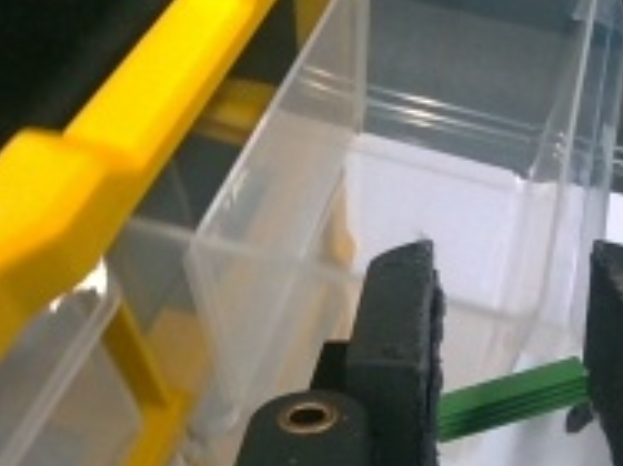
how far away is the spot at pixel [294, 441] from the camera in this shot
(A) 6.9 cm
(B) 3.5 cm
Answer: A
Looking at this photo, what's the depth of the spot at pixel [298, 28]?
(A) 23.5 cm
(B) 13.3 cm
Answer: A
How much distance separates the camera from the spot at pixel [74, 454]?
(A) 8.4 cm
(B) 17.2 cm
(C) 24.7 cm
(D) 12.0 cm
Answer: B
Please report the distance between the lens and the spot at pixel [31, 301].
(A) 6.7 cm
(B) 12.6 cm
Answer: B
I'd like to know the distance between the spot at pixel [31, 301] and the spot at pixel [178, 61].
(A) 5.8 cm
(B) 15.1 cm
(C) 9.4 cm
Answer: A
